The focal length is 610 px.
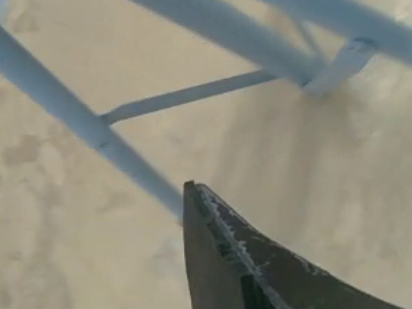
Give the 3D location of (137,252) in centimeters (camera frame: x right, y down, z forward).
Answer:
(-5.1, 7.0, 44.2)

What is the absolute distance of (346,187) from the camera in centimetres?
37.1

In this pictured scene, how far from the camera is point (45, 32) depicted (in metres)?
0.527

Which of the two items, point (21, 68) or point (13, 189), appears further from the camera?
point (13, 189)

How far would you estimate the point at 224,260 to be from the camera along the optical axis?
0.334 ft

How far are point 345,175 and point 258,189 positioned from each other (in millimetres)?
56

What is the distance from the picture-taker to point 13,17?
1.821 feet

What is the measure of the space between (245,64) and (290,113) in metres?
0.049

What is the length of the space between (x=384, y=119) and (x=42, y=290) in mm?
294

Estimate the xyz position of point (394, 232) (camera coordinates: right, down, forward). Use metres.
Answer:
(0.101, 0.042, 0.355)

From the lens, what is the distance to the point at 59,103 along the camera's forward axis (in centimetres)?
24.1

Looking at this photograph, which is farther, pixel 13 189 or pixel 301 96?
pixel 13 189

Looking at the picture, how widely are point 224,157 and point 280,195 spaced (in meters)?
0.048

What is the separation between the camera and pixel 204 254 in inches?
4.70

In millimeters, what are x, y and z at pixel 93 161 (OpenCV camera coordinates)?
(-90, 5, 476)

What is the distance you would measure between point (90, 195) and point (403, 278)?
234 mm

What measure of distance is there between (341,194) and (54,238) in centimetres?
23.6

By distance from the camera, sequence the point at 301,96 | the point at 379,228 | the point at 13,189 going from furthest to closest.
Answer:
the point at 13,189 > the point at 301,96 > the point at 379,228

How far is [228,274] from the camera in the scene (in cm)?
9.9

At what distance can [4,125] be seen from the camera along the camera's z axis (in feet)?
1.772

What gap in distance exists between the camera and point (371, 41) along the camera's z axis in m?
0.223

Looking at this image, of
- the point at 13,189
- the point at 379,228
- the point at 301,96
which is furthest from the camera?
the point at 13,189

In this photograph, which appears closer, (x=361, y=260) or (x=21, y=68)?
(x=21, y=68)
